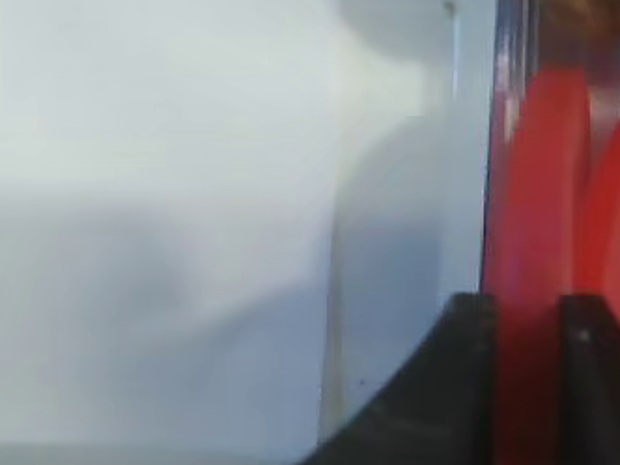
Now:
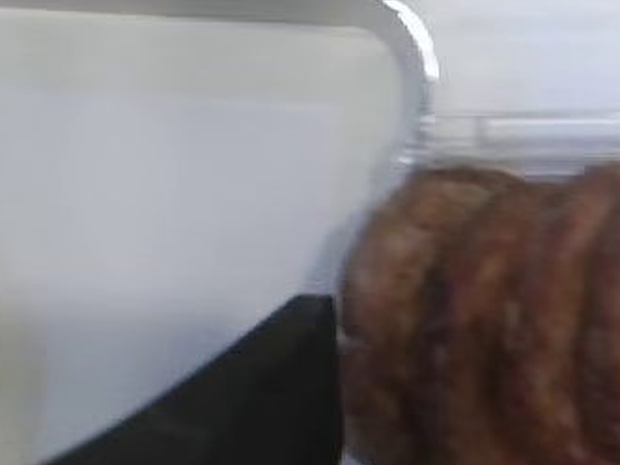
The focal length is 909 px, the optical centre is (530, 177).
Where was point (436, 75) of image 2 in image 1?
out of view
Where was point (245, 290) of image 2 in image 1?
out of view
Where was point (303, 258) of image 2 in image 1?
out of view
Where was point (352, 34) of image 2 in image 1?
out of view
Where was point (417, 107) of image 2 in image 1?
out of view
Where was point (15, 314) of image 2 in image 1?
out of view
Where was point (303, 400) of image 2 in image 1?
on the gripper
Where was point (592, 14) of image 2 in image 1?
out of view
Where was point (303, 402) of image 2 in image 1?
on the gripper
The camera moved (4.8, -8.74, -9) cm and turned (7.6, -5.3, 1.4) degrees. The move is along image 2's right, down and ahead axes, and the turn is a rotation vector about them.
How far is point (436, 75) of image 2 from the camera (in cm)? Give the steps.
In image 1: out of view, so can't triangulate
Estimated depth ≈ 29.2 cm
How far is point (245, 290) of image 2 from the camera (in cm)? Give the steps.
In image 1: out of view, so can't triangulate
Estimated depth ≈ 29.2 cm
